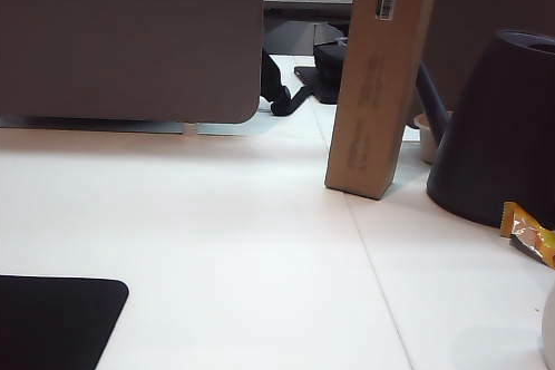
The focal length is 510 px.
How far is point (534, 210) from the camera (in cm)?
50.3
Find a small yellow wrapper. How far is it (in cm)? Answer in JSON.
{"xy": [537, 234], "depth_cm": 48.0}
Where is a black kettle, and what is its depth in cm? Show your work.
Position in the image: (510, 123)
Edge pixels: (486, 223), (515, 30)
Size in the image = √((515 − 486)² + (223 − 30)²) = 195 px
True size ≈ 19.0 cm
Distance from the camera = focal length × true size ÷ size in the image = 510 × 19.0 ÷ 195 = 49.7 cm
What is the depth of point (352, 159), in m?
0.565
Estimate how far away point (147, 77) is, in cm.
70.4
